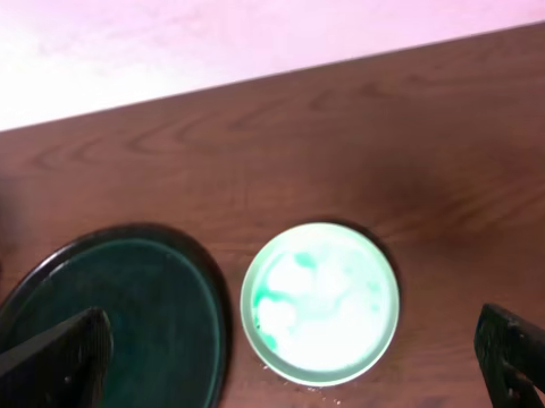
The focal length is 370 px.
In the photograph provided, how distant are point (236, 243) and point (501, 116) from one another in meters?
0.42

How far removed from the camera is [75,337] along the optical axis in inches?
3.27

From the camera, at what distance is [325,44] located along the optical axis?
606 mm

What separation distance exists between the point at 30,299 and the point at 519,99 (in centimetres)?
78.1

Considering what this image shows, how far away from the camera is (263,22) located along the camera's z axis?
1.864ft

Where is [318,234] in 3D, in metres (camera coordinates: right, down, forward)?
(0.059, 0.038, 0.471)

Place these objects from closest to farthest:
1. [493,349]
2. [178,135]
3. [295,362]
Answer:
[493,349], [295,362], [178,135]

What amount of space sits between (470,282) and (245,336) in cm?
27.8

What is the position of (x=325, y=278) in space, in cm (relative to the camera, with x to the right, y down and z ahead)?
(6.6, 9.2, 45.7)

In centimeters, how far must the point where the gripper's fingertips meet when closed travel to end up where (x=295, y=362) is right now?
36.1

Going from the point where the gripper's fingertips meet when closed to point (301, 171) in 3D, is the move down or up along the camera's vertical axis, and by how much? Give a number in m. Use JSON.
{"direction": "up", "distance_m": 0.083}

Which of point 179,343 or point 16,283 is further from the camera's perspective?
point 16,283

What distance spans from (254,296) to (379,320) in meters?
0.15

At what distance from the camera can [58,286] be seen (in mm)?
557

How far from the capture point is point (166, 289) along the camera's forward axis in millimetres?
511

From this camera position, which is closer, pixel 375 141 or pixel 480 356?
pixel 480 356

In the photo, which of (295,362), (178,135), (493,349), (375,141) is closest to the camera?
(493,349)

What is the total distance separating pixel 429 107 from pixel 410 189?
0.15 meters

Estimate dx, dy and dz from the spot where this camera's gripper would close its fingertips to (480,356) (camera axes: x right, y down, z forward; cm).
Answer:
(5.0, 0.5, -0.2)

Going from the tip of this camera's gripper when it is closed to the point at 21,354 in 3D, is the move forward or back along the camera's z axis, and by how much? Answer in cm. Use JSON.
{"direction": "back", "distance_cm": 2.5}

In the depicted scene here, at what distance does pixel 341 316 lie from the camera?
0.43 m

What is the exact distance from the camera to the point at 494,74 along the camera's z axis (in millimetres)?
553

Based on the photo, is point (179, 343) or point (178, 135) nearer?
point (179, 343)

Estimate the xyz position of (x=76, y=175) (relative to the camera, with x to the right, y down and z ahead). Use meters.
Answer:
(-0.347, -0.052, 0.663)

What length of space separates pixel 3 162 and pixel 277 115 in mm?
545

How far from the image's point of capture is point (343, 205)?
0.51 m

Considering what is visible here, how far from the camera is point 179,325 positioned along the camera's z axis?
1.579ft
